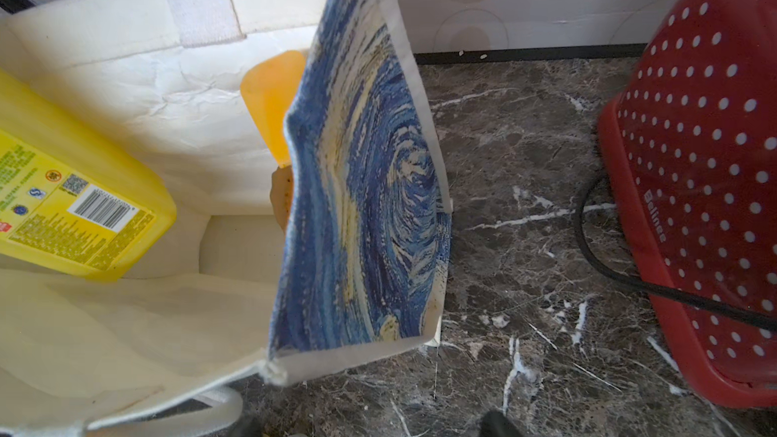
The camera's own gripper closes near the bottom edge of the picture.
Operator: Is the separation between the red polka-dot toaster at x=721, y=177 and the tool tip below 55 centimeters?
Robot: yes
